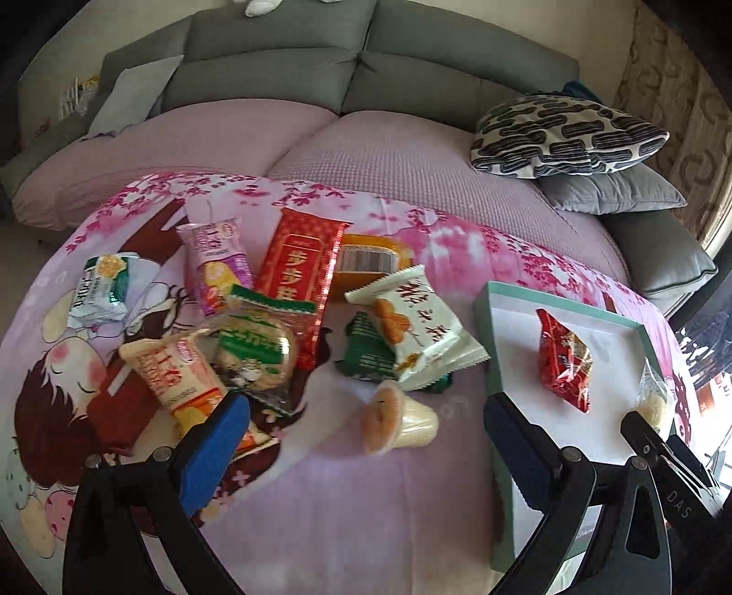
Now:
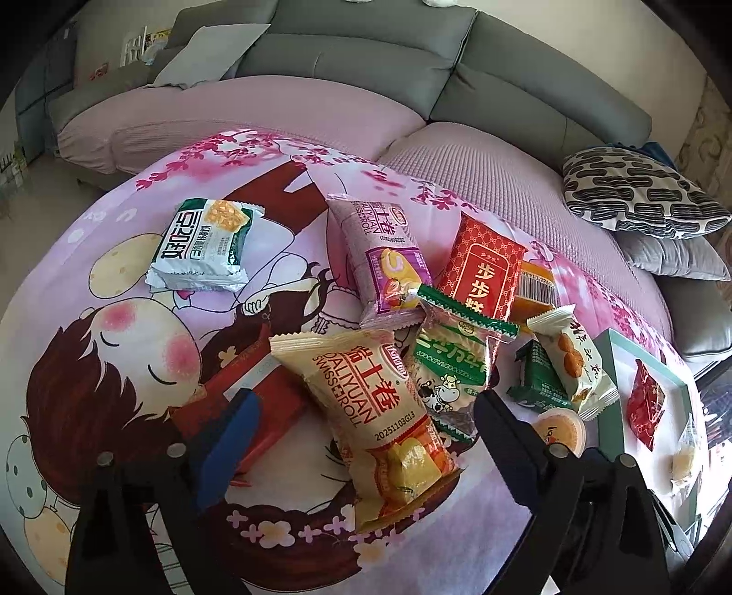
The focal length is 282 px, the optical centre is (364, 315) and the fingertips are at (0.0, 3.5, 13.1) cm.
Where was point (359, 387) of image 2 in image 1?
[156, 371]
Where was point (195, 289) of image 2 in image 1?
[98, 323]
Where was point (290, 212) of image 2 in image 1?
[161, 248]
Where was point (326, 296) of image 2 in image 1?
[180, 310]
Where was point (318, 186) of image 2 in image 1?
[189, 217]
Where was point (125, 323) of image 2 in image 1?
[63, 356]
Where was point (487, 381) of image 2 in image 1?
[285, 359]
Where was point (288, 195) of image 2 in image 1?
[163, 233]
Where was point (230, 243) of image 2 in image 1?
[110, 287]
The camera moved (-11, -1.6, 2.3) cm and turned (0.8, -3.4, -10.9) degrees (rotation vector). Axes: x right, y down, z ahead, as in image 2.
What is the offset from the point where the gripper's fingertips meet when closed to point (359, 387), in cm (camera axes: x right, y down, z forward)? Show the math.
In image 1: (156, 371)
Lens distortion: too large to triangulate
Depth ≈ 10.7 cm
Right of the camera = (x - centre x) * depth / focal length = (359 - 364) * 10.7 / 282 = -0.2 cm
Down from the camera = (y - centre y) * depth / focal length = (387 - 315) * 10.7 / 282 = 2.7 cm
From the fingertips = (right, down, depth) - fingertips = (-0.2, 2.7, 10.7) - (0.0, 3.5, 13.1) = (-0.2, -0.8, -2.4) cm
Between the fingers? maybe
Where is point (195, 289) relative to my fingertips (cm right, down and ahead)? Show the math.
In image 1: (98, 323)
Lens distortion: too large to triangulate
Depth ≈ 14.7 cm
Right of the camera ≈ -10.2 cm
Down from the camera ≈ -1.6 cm
From the fingertips = (right, down, depth) - fingertips = (-10.2, -1.6, 14.7) - (0.0, 3.5, 13.1) = (-10.2, -5.1, 1.6) cm
Between the fingers? no
